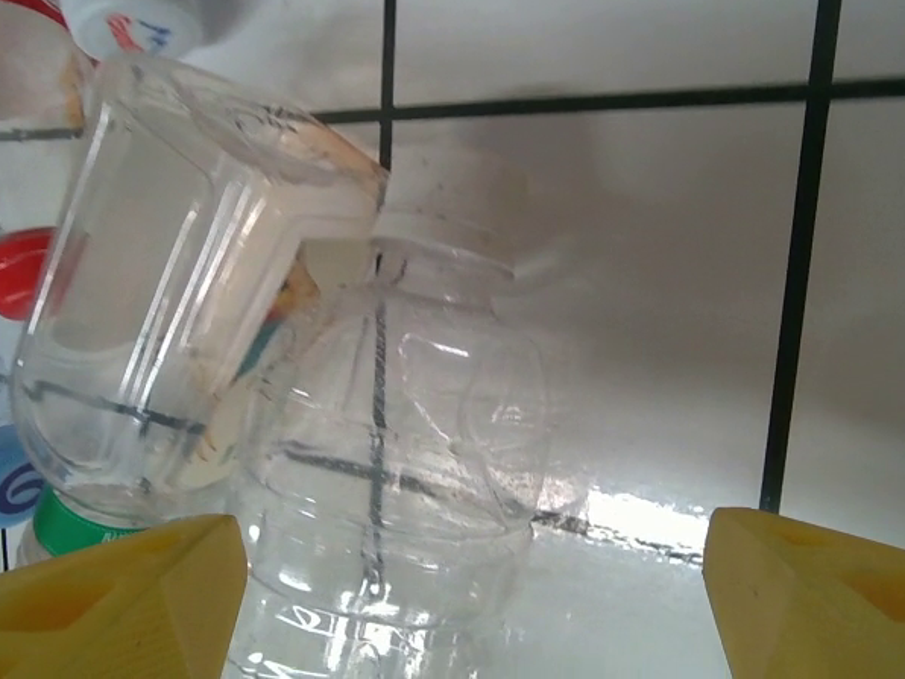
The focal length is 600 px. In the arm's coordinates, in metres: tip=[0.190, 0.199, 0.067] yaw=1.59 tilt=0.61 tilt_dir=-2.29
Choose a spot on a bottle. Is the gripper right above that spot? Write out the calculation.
Bottle: pixel (384, 489)
Spot straight below the gripper: (581, 446)
Offset right in the picture ≈ -0.057 m
Offset up in the picture ≈ -0.019 m
Picture right, in the arm's axes = (cos(yaw), sin(yaw)) = (cos(1.59), sin(1.59)) = (-0.019, 1.000)
Picture up, in the arm's axes = (-sin(yaw), cos(yaw)) = (-1.000, -0.019)
Move = offset right * picture right + offset up * picture up = -0.057 * (-0.019, 1.000) + (-0.019) * (-1.000, -0.019) = (0.020, -0.057) m
Target = tip + move = (0.190, 0.199) + (0.020, -0.057) = (0.210, 0.142) m
Length of the move = sqrt(0.020^2 + (-0.057)^2) = 0.060 m
Lined up (within 0.02 m)? 0.060 >= 0.02, so no
